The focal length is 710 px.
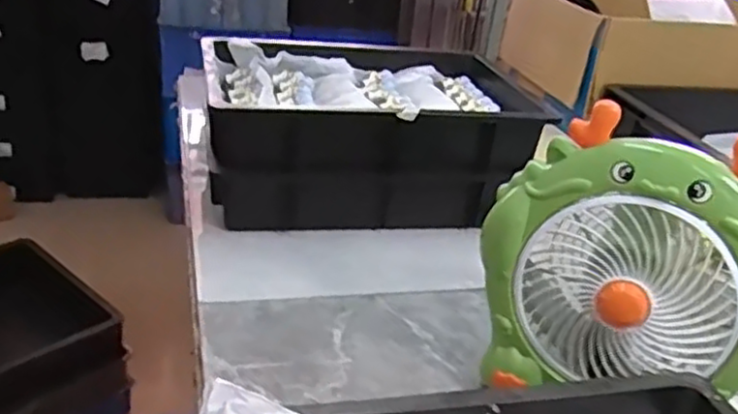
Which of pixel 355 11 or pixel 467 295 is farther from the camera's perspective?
pixel 355 11

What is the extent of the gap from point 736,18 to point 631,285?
35.54 inches

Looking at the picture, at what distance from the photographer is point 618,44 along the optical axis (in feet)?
3.922

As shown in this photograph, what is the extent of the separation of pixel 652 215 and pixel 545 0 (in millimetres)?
970

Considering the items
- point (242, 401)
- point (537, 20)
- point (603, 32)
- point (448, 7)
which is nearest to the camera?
point (242, 401)

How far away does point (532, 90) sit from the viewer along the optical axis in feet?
5.026

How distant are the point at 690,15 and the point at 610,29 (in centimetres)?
17.9

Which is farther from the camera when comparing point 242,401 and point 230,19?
point 230,19

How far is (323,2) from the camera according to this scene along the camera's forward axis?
7.526ft

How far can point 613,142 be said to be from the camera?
0.569 m

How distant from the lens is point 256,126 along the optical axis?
79.9 centimetres

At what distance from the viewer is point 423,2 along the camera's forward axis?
2175 mm

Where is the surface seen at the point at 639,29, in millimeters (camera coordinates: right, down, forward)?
(458, -301, 1197)

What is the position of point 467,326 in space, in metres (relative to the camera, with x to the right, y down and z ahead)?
(0.106, 0.129, 0.764)

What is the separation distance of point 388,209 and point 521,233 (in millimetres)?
311

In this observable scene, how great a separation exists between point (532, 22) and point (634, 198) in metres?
0.989

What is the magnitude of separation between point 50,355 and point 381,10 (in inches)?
57.98

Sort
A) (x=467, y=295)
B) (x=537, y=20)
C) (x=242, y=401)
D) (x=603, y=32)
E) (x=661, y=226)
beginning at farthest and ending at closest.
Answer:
1. (x=537, y=20)
2. (x=603, y=32)
3. (x=467, y=295)
4. (x=661, y=226)
5. (x=242, y=401)

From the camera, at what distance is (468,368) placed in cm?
69.3

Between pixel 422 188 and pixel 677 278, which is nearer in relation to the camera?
pixel 677 278

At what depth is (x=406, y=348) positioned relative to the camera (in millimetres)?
712

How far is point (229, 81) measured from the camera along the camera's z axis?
1015 mm

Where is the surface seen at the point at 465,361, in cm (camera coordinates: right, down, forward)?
(9.6, 15.4, 70.4)
